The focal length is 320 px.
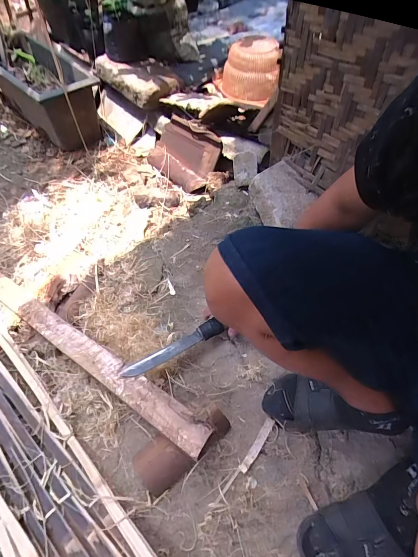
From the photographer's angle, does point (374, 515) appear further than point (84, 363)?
No

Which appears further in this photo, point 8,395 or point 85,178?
point 85,178

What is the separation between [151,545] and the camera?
0.531 metres

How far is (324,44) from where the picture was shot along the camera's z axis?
644 mm

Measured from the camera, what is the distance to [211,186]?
1.073m

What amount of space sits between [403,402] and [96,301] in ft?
2.255

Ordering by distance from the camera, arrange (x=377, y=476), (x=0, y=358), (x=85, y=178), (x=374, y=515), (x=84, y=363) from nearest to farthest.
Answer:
(x=374, y=515) < (x=377, y=476) < (x=84, y=363) < (x=0, y=358) < (x=85, y=178)

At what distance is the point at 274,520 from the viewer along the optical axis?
538 millimetres

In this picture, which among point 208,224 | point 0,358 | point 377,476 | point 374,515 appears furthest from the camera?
point 208,224

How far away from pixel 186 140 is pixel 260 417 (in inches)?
36.85

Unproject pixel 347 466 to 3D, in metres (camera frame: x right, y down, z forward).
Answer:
(0.251, 0.339, 0.577)

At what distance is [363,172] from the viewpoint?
0.359 m

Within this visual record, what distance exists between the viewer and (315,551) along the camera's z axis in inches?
19.10

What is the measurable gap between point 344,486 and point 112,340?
535 mm

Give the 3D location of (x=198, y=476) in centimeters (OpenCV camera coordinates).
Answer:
(-2.0, 35.9, 57.8)

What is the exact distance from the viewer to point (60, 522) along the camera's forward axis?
1.809ft

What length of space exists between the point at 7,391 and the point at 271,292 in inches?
26.10

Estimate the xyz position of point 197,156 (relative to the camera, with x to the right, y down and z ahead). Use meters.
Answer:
(-0.042, -0.432, 1.130)

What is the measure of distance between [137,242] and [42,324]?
14.08 inches

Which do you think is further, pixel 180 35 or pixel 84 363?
pixel 180 35

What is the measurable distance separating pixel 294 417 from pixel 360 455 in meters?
0.137

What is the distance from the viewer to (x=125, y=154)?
1275 millimetres

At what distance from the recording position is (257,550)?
51.4 centimetres
